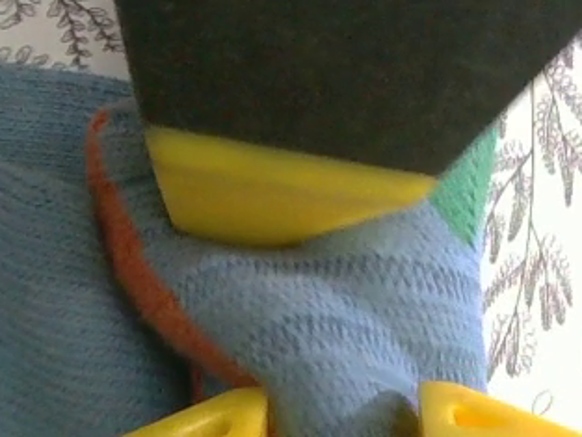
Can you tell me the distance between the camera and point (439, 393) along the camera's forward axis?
8.7 centimetres

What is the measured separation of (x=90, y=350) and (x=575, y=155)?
0.351ft

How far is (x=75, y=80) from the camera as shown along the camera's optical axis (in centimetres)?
13.1

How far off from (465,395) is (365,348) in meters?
0.01

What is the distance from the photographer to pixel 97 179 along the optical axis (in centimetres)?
12.0

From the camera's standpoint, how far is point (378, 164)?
8.3cm

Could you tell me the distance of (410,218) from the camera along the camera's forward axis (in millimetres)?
98

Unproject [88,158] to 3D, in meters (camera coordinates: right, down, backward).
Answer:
(-0.034, -0.010, -0.123)

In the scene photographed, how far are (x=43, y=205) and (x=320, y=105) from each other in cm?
6.5

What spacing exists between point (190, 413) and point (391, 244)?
0.108 feet

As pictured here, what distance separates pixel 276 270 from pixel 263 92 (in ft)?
0.10

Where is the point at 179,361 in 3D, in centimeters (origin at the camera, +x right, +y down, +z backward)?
(-1.7, 2.2, -11.7)

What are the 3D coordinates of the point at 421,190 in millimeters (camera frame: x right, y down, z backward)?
(16, -3, -88)

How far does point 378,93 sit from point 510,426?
39 millimetres

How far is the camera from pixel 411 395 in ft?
0.29

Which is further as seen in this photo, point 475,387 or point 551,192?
point 551,192

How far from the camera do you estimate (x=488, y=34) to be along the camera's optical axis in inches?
2.64

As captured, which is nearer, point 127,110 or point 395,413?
point 395,413

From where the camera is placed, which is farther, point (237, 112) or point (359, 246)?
point (359, 246)

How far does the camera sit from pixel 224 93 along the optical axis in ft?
0.24

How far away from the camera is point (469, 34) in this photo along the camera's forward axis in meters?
0.07

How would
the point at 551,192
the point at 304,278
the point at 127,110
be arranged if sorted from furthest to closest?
the point at 551,192 → the point at 127,110 → the point at 304,278

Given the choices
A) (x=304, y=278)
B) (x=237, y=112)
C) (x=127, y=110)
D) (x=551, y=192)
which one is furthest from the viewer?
(x=551, y=192)
